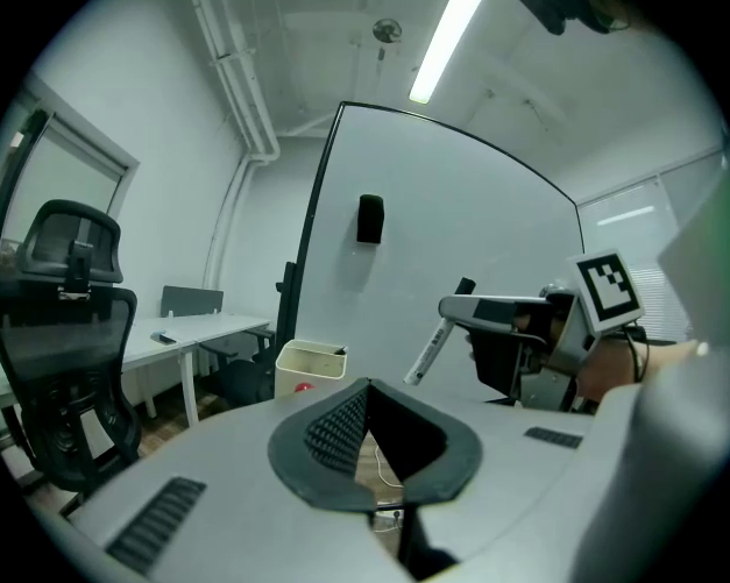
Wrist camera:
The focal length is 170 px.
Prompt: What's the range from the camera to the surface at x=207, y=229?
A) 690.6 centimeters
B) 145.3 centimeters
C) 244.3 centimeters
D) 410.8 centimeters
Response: B)

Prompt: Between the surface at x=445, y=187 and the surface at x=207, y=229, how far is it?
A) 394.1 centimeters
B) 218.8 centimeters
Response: B)

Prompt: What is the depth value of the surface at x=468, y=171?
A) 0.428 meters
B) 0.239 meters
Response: A)

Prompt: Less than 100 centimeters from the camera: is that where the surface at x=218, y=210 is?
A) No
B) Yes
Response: A)

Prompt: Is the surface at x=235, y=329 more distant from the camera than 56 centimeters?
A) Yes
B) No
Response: A)

